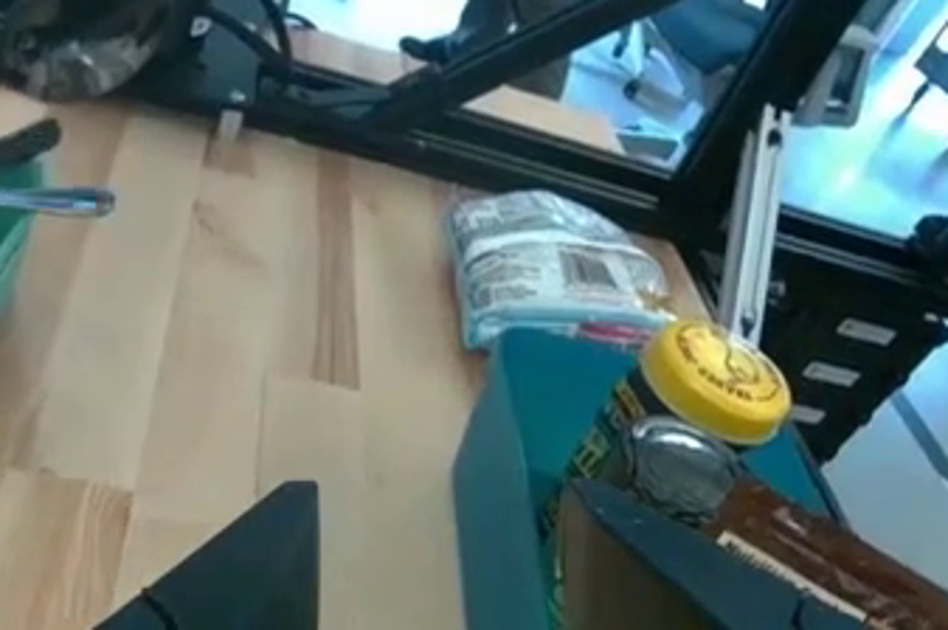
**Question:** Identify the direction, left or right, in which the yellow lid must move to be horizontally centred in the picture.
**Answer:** left

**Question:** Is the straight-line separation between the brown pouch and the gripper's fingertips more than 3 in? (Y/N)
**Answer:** Y

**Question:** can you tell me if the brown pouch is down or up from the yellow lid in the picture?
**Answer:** down

